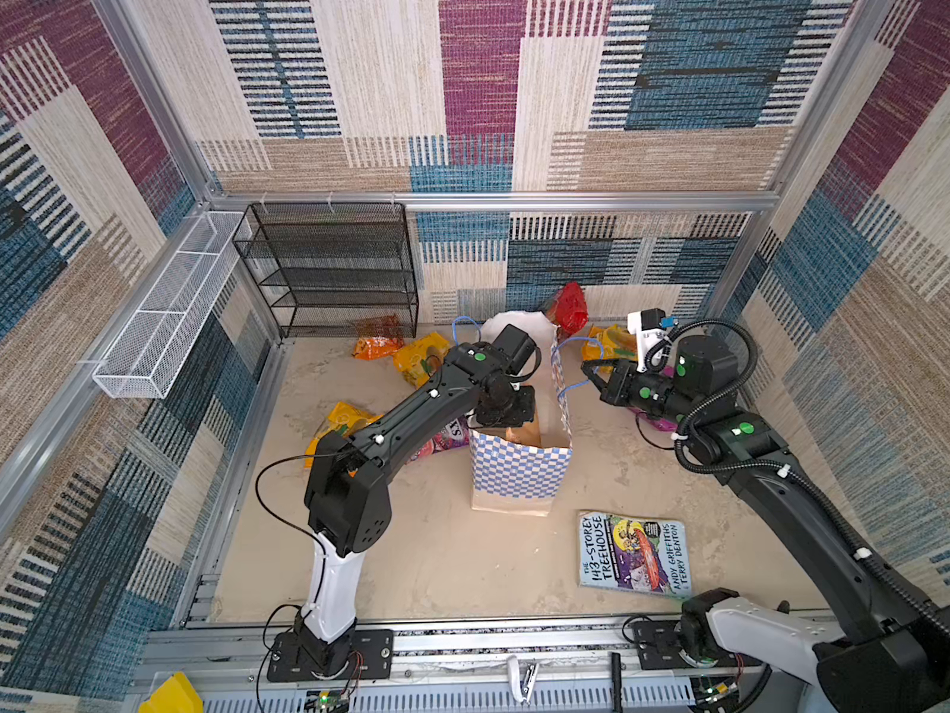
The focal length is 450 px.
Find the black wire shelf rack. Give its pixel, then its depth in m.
(355, 260), 1.110 m
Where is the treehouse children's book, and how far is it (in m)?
(627, 553), 0.829 m
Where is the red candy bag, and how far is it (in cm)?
(570, 307), 110.3 cm
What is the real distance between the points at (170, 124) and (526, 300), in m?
0.850
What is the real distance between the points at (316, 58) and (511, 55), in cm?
33.4
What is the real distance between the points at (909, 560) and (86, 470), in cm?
125.6
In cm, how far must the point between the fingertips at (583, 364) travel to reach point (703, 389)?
21.3
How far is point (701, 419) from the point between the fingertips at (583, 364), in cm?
22.0
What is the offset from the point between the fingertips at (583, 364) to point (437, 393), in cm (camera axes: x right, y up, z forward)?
-22.4, -3.9, -15.3
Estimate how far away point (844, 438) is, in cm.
82.8
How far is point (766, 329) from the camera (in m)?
1.046
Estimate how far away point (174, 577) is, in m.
0.839
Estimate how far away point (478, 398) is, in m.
0.630
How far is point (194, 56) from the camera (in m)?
0.764
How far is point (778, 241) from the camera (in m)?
0.999
